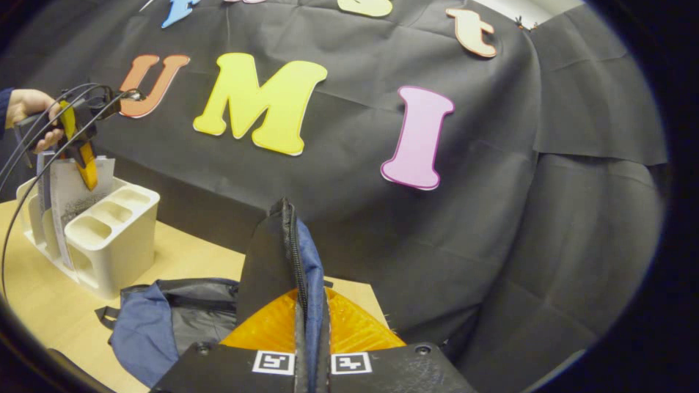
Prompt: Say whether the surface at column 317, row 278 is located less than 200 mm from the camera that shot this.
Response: Yes

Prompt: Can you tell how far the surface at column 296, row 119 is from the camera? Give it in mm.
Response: 597 mm

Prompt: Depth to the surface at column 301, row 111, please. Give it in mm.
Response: 596 mm

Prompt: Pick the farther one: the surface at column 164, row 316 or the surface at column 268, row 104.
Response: The surface at column 268, row 104

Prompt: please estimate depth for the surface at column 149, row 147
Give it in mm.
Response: 568 mm

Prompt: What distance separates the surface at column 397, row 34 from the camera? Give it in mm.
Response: 581 mm

